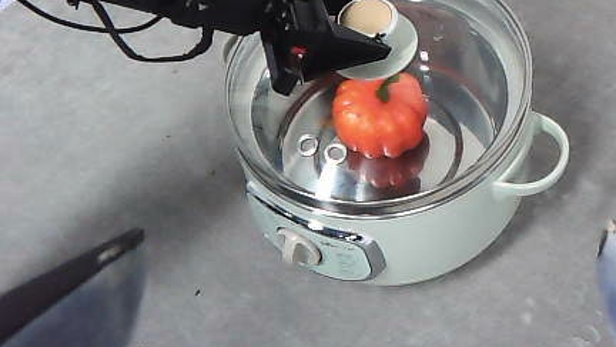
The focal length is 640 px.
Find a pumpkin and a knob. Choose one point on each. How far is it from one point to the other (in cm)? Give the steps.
Pumpkin: pixel (380, 113), depth ≈ 51.7 cm
Knob: pixel (300, 252), depth ≈ 47.8 cm
Difference in the image plane ≈ 12.0 cm
Depth difference = 51.7 - 47.8 = 3.9 cm
Straight-line distance = √(difference in the image plane² + depth difference²) = √(12.0² + 3.9²) = 12.6 cm
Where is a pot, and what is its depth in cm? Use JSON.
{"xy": [388, 223], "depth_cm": 43.9}
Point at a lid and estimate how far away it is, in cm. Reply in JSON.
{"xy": [471, 60], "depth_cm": 56.4}
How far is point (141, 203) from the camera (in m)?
0.62
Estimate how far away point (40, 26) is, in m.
0.78
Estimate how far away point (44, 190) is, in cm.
63.9
